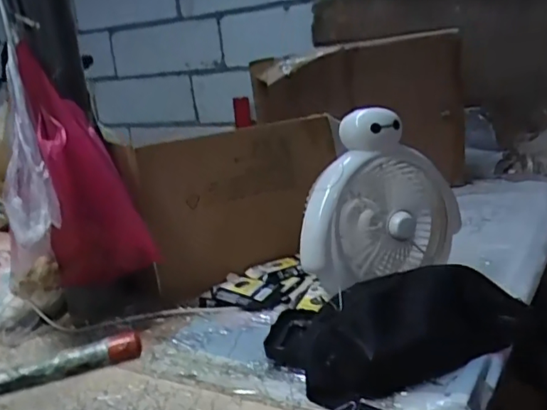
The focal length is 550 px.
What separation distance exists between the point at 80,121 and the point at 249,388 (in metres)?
0.41

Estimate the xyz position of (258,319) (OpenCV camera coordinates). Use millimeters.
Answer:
(-22, 167, 800)

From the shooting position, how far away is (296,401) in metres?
0.59

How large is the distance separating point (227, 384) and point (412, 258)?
33.7 cm

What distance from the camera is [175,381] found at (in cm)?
66.0

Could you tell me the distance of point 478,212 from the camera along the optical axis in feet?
3.74

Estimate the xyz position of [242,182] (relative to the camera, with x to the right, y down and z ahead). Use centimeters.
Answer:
(-4.9, -3.5, 86.5)

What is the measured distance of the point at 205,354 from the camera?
0.71 metres

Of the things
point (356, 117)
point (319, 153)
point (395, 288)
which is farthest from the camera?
point (319, 153)

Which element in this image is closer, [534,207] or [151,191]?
[151,191]

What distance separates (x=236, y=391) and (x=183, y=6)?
215.3cm

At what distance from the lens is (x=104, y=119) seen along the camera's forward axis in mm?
2422

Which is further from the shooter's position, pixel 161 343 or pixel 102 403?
pixel 161 343

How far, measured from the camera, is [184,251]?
0.97m

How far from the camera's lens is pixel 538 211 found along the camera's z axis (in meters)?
1.11

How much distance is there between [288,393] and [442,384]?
0.17 metres

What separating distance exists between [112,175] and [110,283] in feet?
0.56

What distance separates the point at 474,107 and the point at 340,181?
1.00m

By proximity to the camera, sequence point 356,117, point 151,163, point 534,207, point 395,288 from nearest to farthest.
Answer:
point 395,288
point 356,117
point 151,163
point 534,207

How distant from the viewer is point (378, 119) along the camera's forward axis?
0.71m

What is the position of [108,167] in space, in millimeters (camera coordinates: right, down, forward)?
(-229, -52, 769)

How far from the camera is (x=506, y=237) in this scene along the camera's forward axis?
100.0 cm

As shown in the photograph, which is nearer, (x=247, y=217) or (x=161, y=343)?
(x=161, y=343)
